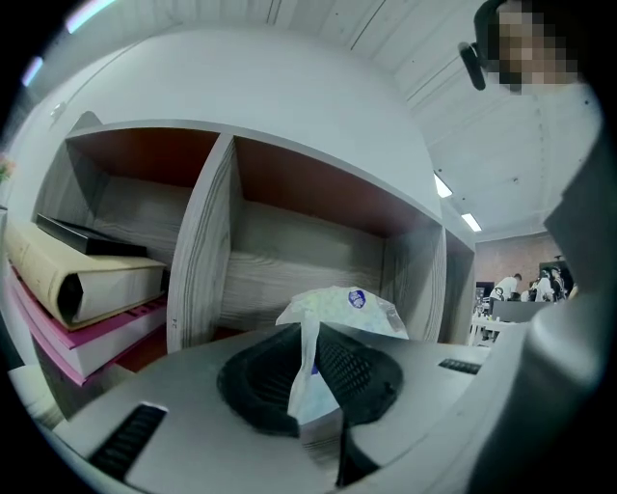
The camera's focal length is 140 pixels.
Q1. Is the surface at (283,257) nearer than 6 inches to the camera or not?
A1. no

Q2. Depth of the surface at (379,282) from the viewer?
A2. 29.1 centimeters.

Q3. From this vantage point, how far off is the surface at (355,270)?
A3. About 27.3 centimeters.

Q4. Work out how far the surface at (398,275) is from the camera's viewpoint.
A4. It's roughly 25.5 centimeters from the lens.

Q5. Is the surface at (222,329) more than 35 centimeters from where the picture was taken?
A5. no

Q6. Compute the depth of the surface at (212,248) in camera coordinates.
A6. Somewhere near 12.3 centimeters.

